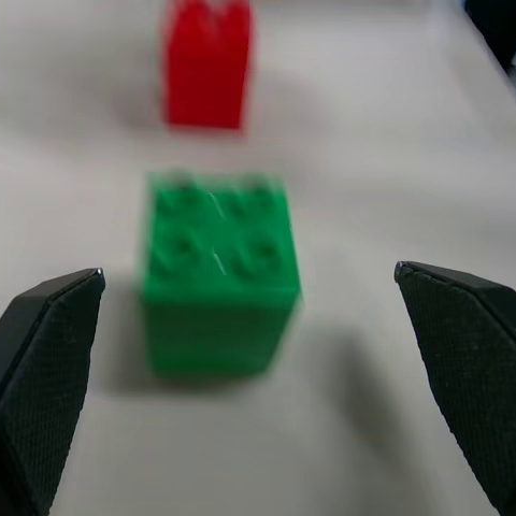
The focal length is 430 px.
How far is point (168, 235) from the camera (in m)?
0.093
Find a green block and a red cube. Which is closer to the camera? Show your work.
Green block: at (221, 278), depth ≈ 8.8 cm
Red cube: at (208, 38), depth ≈ 14.7 cm
Depths: 8.8 < 14.7
Answer: green block
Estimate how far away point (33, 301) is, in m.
0.074
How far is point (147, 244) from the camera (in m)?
0.091
